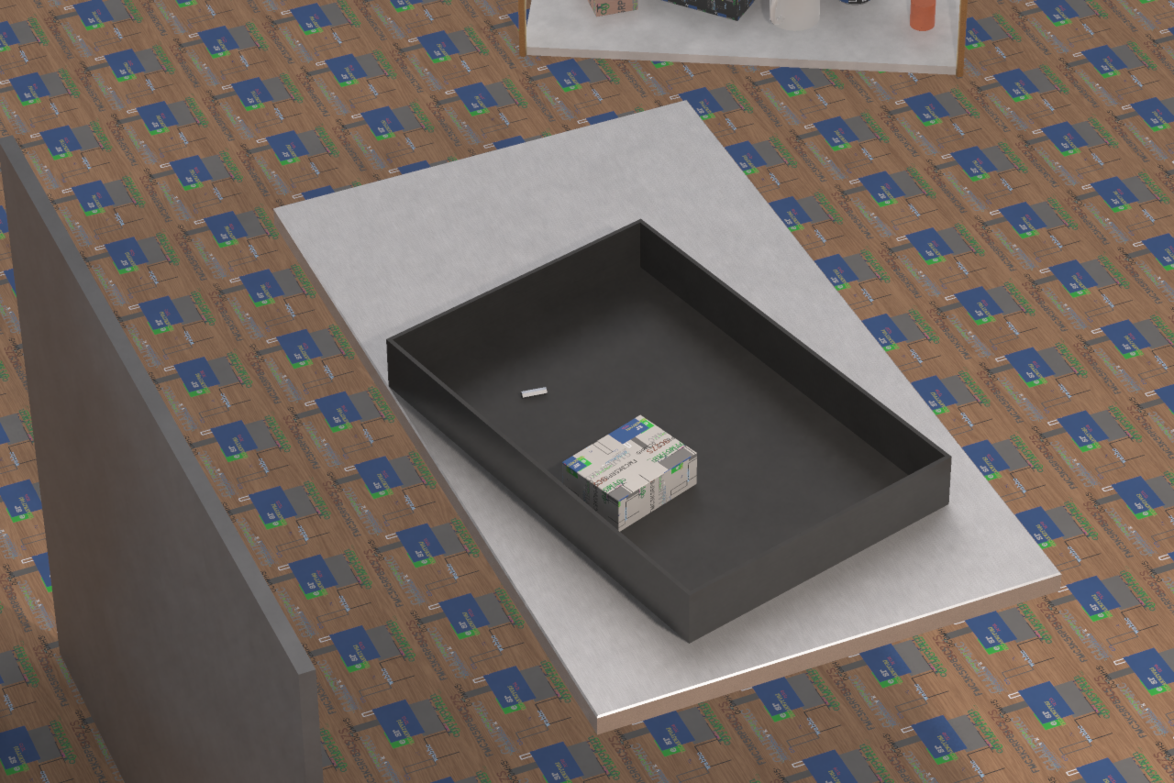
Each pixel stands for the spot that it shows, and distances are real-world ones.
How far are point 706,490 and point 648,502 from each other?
83 mm

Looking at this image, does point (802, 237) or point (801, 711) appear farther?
point (802, 237)

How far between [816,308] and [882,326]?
106.3 centimetres

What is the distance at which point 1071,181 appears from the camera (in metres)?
6.657

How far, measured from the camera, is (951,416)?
6207 millimetres

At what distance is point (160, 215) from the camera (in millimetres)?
6611

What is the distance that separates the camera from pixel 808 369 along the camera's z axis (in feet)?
16.908

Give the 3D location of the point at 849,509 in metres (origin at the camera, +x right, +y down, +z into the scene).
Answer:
(0.308, 0.138, 4.906)

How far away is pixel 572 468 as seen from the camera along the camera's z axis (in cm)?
500.2

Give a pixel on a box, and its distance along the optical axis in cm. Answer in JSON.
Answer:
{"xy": [631, 472], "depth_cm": 499.5}

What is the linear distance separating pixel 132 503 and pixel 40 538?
0.962 metres

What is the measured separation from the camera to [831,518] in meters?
4.894

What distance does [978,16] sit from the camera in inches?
276.35

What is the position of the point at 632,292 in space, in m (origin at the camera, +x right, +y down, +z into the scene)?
(0.058, -0.127, 5.348)

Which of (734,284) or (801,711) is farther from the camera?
(801,711)

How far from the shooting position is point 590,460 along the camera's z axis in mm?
5012

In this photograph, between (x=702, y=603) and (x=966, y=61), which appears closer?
(x=702, y=603)

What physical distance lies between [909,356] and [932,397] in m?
0.103
